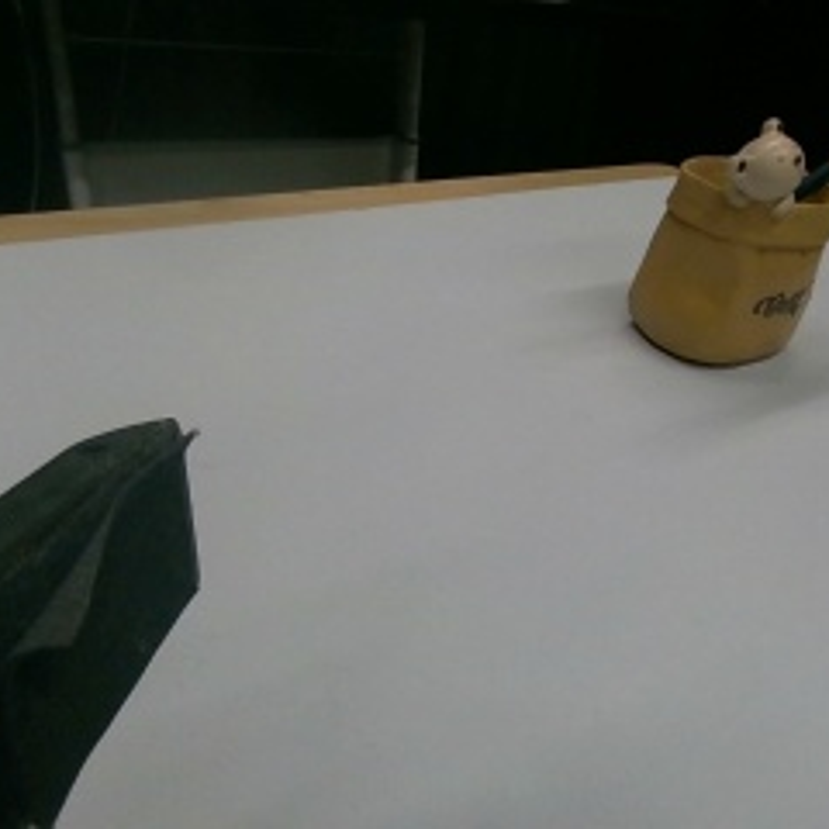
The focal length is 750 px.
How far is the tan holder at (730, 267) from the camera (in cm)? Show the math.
Actual size ≈ 7.3 cm
Edge pixels: (693, 361), (755, 204)
Size in the image = √((755 − 693)² + (361 − 204)²) = 169 px
Depth = focal length × actual size ÷ size in the image = 750 × 7.3 ÷ 169 = 32.4 cm
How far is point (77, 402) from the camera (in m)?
0.271
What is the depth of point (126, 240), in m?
0.394
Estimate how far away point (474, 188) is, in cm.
59.5
